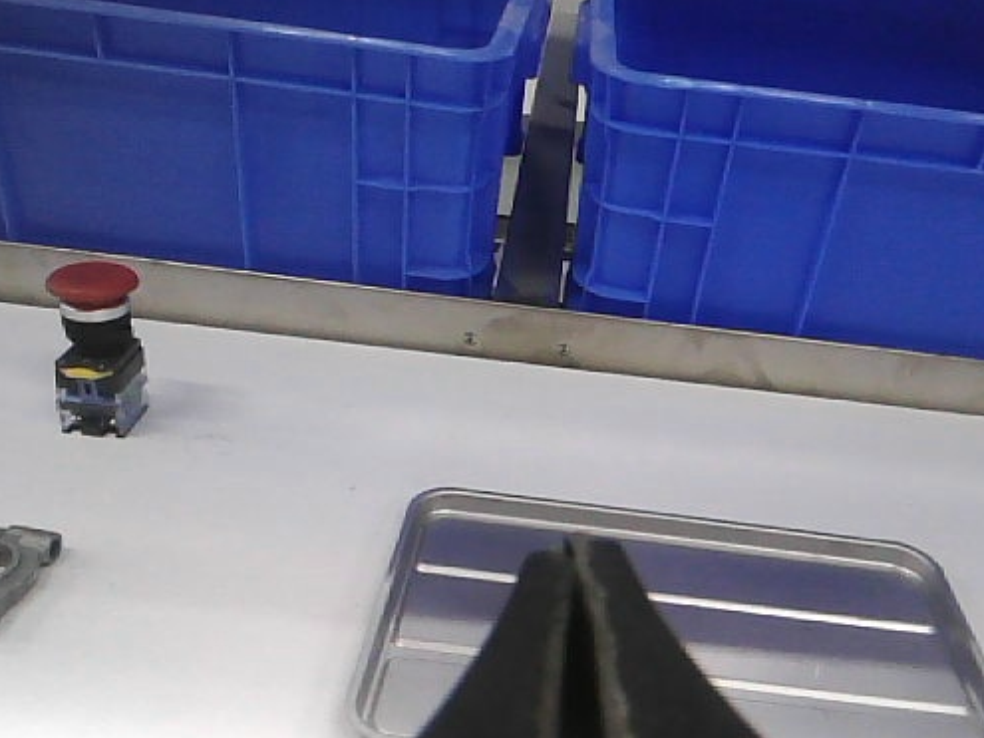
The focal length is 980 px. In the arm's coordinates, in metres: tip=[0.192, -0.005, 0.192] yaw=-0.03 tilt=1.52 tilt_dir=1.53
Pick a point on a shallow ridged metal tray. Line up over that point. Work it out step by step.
Shallow ridged metal tray: at (837, 643)
Going straight down, the gripper lands: below the image
Gap right in the image: about 0.124 m
Gap up in the image: about 0.222 m
Image right, in the arm's axes = (cos(yaw), sin(yaw)) = (cos(-0.03), sin(-0.03)) = (1.000, -0.030)
Image up, in the arm's axes = (-sin(yaw), cos(yaw)) = (0.030, 1.000)
Move = gap right * image right + gap up * image up = 0.124 * (1.000, -0.030) + 0.222 * (0.030, 1.000) = (0.131, 0.218) m
Goal = tip + move = (0.192, -0.005) + (0.131, 0.218) = (0.323, 0.213) m
Length of the move = sqrt(0.131^2 + 0.218^2) = 0.254 m
Already lined up (within 0.02 m)? 0.254 >= 0.02, so no
